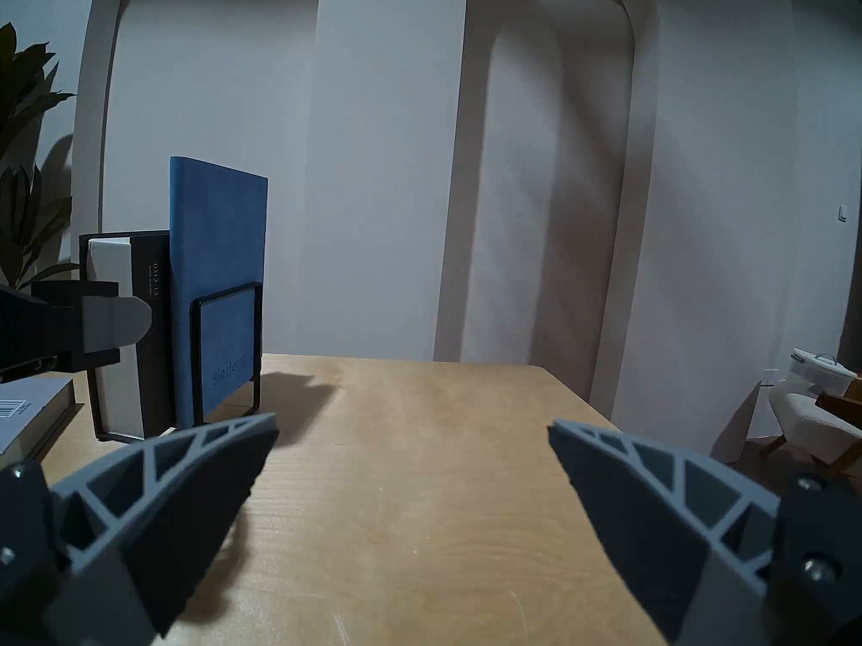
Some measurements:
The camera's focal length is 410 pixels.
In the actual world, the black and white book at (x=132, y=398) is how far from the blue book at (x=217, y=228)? 5.8 in or so.
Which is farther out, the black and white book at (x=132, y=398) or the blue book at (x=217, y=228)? The blue book is further away.
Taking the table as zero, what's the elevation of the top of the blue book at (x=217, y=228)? Its top is 9.3 in up.
